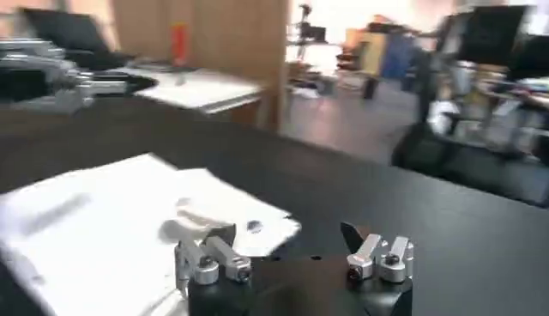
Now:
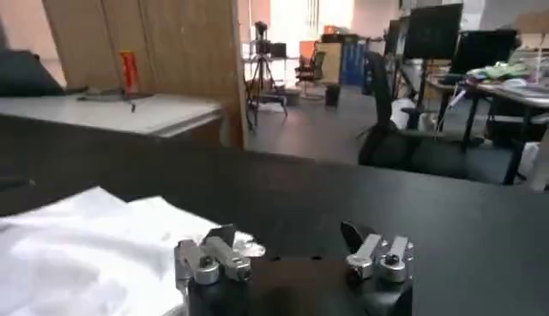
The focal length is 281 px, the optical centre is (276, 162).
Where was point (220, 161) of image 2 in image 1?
[259, 144]
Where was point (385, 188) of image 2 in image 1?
[411, 191]
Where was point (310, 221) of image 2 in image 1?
[337, 211]
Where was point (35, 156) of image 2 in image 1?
[99, 118]
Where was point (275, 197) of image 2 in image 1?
[307, 184]
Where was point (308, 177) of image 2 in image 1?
[339, 170]
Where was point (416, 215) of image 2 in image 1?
[436, 220]
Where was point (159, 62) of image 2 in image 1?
[206, 37]
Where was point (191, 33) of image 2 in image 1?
[241, 12]
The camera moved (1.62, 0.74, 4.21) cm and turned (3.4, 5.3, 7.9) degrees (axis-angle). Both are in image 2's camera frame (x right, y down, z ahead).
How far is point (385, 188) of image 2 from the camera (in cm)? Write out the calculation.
Match in image 1: (411, 191)
Lens distortion: small
Without the rotation = (411, 191) rotated by (-3.4, -5.3, -7.9) degrees = (385, 190)
Shift in y = 190 - 188 = 2 px, too small to triangulate
Depth by eye ≈ 43.9 cm
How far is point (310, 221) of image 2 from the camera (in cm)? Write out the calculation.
Match in image 1: (337, 211)
Lens distortion: small
Without the rotation = (337, 211) rotated by (-3.4, -5.3, -7.9) degrees = (318, 220)
Shift in x = 318 - 310 = 8 px, too small to triangulate
Depth by eye ≈ 35.9 cm
